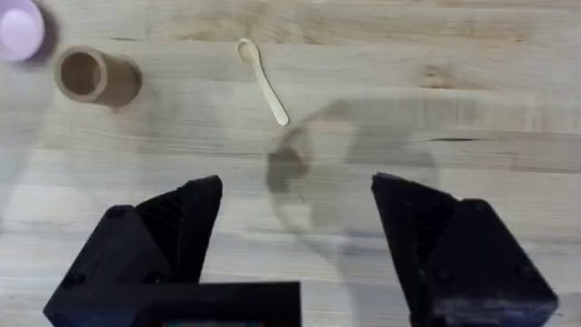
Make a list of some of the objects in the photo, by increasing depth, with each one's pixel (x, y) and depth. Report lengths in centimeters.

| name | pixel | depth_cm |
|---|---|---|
| brown cardboard tube | [83, 74] | 37.1 |
| wooden spoon | [246, 49] | 38.7 |
| purple cup | [22, 23] | 39.1 |

